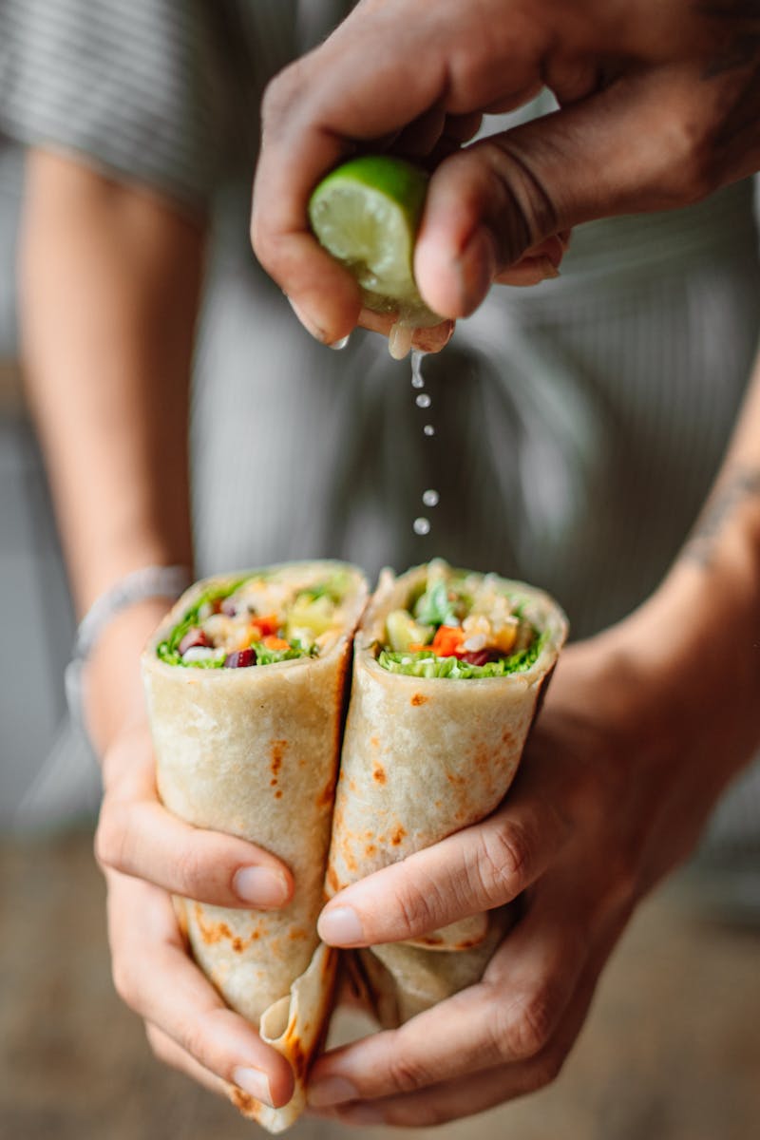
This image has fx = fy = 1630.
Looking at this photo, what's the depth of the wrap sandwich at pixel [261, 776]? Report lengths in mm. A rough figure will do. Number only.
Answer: 458
